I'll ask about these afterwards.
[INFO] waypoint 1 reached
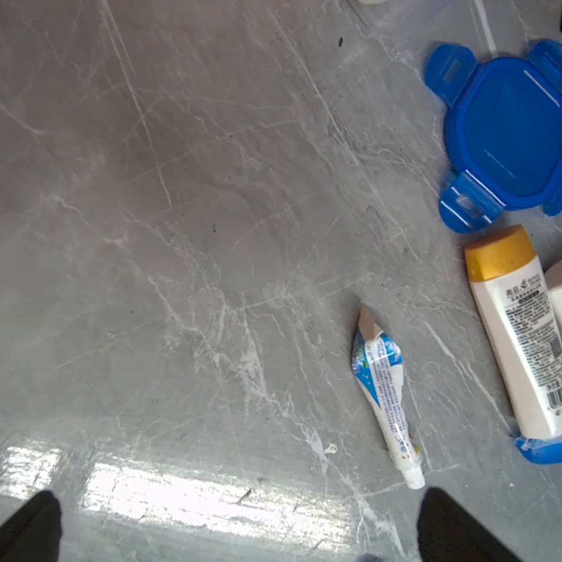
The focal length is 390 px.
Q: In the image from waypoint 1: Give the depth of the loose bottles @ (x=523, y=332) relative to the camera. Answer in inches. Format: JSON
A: {"estimate_in": 8.9}
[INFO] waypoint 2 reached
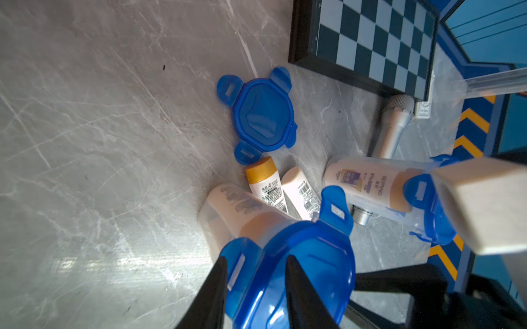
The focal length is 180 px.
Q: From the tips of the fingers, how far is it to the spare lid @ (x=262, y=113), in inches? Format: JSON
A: {"estimate_in": 6.8}
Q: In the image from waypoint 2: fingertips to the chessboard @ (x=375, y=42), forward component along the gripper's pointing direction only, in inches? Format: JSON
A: {"estimate_in": 10.2}
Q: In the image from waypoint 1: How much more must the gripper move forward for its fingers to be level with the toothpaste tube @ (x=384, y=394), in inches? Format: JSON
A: {"estimate_in": 4.1}
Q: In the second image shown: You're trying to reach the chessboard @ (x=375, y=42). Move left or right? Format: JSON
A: {"estimate": "right"}
